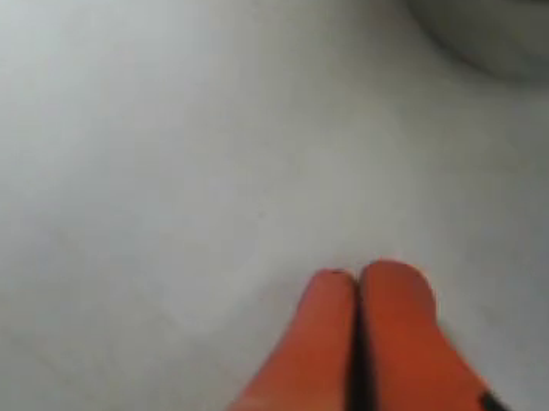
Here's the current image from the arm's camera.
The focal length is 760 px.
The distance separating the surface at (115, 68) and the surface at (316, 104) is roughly four centimetres.
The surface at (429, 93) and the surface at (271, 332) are five centimetres apart.
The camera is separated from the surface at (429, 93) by fourteen centimetres.
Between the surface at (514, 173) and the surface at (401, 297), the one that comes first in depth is the surface at (401, 297).
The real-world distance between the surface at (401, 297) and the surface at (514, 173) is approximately four centimetres.
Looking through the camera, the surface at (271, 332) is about thirteen centimetres away.
